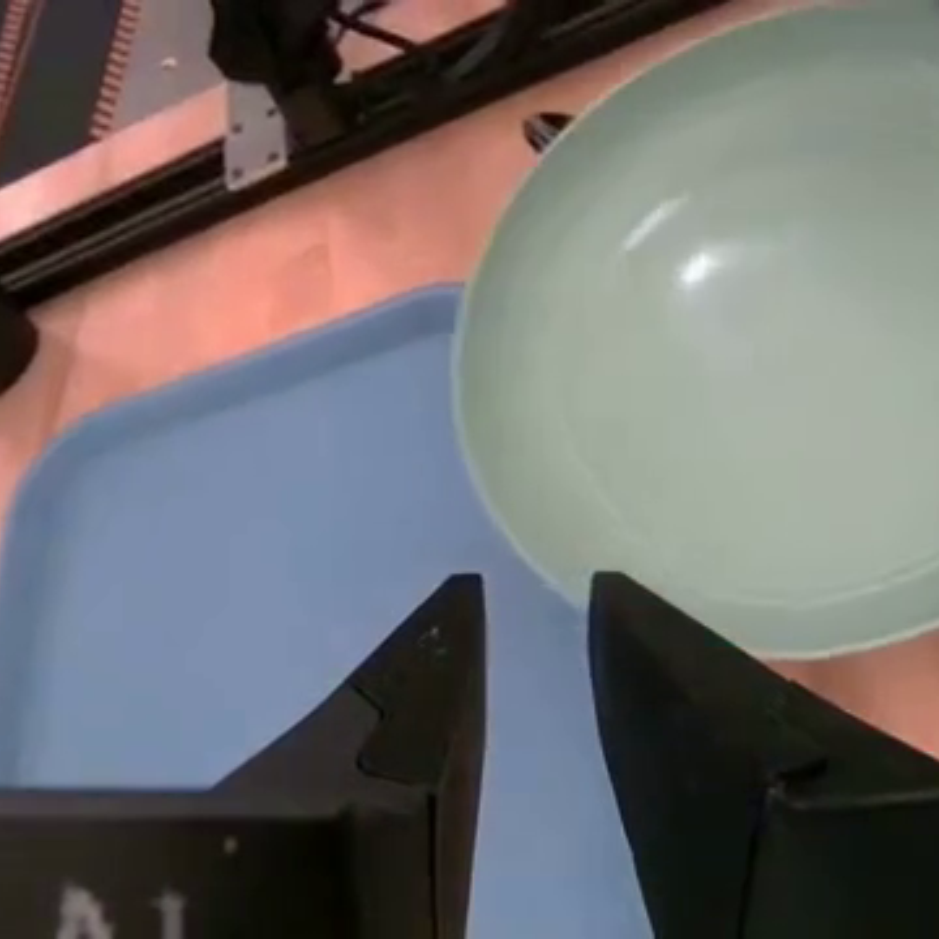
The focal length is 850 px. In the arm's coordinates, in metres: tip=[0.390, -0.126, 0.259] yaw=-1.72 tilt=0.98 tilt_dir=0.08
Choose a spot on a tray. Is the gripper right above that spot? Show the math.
Tray: at (249, 517)
Going straight down, the gripper lands at: (719, 895)
Gap right in the picture ≈ -0.226 m
Gap up in the picture ≈ 0.204 m
Picture right, in the arm's axes = (cos(yaw), sin(yaw)) = (cos(-1.72), sin(-1.72)) = (-0.149, -0.989)
Picture up, in the arm's axes = (-sin(yaw), cos(yaw)) = (0.989, -0.149)
Move = gap right × picture right + gap up × picture up = -0.226 × (-0.149, -0.989) + 0.204 × (0.989, -0.149) = (0.235, 0.193) m
Goal = tip + move = (0.390, -0.126) + (0.235, 0.193) = (0.625, 0.067) m
Distance to move = √(0.235² + 0.193²) = 0.304 m
Lined up (within 0.02 m)? 0.304 ≥ 0.02, so no
